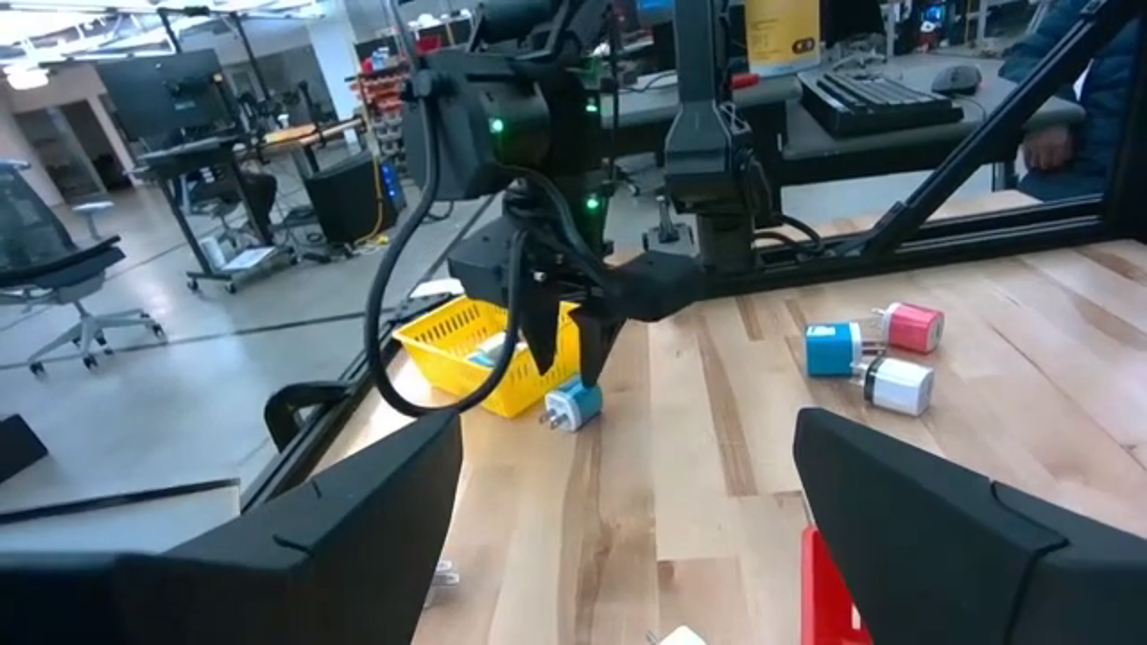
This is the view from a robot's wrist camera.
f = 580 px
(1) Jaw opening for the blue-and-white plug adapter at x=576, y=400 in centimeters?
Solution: approximately 4.3 cm
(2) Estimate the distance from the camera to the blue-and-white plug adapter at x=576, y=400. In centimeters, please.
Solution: approximately 42.8 cm
